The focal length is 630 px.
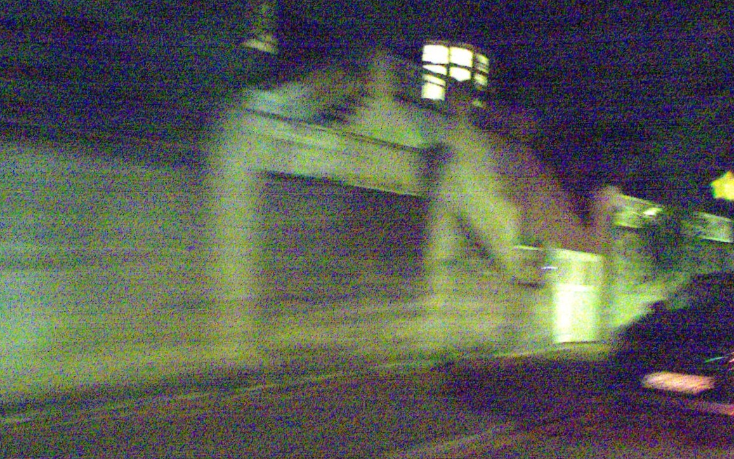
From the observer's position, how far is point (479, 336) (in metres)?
9.84

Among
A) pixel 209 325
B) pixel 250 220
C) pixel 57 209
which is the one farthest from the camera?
pixel 250 220

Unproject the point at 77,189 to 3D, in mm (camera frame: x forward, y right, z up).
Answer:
(5579, -2640, 353)

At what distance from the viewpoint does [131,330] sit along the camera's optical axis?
5845 millimetres

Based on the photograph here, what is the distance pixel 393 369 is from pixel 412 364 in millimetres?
478

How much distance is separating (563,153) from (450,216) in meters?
5.56

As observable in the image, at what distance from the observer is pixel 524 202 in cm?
1450

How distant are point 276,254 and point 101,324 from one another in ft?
7.09

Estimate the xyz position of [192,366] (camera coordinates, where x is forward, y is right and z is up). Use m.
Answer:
(6.28, -1.79, -1.35)

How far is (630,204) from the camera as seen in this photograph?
1409 cm

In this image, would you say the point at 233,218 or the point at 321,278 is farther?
the point at 321,278

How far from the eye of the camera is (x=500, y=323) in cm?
1028

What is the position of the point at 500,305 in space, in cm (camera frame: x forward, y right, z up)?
(1031, 213, -118)

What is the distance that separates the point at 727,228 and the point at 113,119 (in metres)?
17.3

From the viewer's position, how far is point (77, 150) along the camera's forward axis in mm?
5619

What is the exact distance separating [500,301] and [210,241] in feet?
17.9

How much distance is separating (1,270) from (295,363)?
3.32 m

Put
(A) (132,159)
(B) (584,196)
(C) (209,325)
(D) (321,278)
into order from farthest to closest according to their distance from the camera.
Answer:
(B) (584,196) > (D) (321,278) > (C) (209,325) > (A) (132,159)

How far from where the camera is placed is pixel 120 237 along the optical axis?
583 cm

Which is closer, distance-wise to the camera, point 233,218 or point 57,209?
point 57,209

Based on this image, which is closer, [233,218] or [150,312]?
[150,312]

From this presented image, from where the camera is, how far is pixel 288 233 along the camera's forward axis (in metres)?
7.33

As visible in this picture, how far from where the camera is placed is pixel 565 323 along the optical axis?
12165 mm
